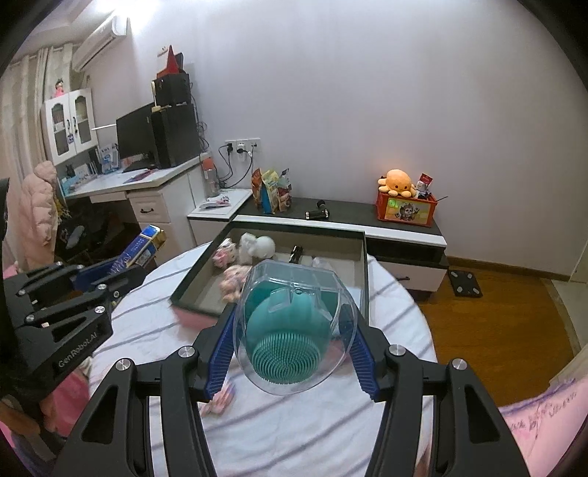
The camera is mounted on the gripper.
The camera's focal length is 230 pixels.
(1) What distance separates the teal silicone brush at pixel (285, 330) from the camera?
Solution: 3 inches
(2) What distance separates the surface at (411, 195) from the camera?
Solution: 42 inches
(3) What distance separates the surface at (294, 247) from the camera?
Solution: 18 inches
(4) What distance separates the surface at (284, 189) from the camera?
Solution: 48 inches
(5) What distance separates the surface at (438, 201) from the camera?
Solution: 47 inches
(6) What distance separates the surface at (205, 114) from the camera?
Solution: 48 inches
